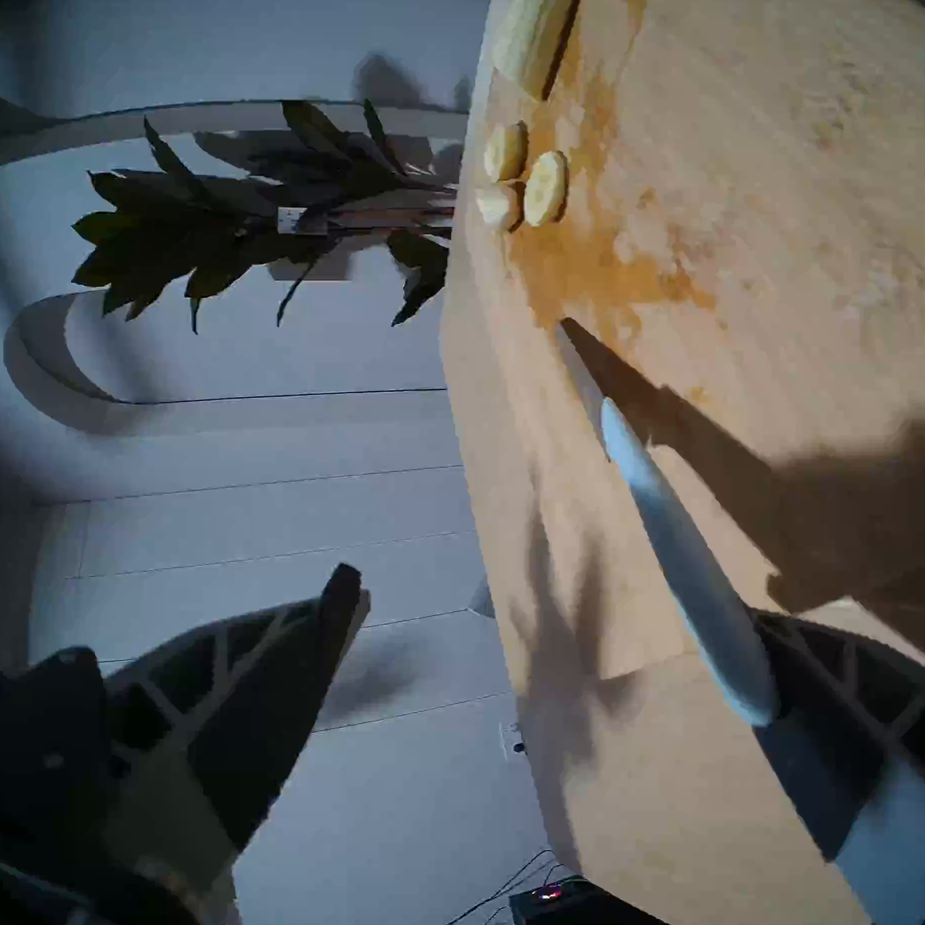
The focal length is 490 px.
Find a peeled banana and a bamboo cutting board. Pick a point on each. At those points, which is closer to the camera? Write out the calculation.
Peeled banana: at (546, 189), depth ≈ 21.3 cm
Bamboo cutting board: at (875, 285), depth ≈ 8.8 cm
Comparison: 8.8 < 21.3
Closer to the camera: bamboo cutting board
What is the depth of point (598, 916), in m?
1.349
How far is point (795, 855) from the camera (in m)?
0.134
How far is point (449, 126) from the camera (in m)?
1.299
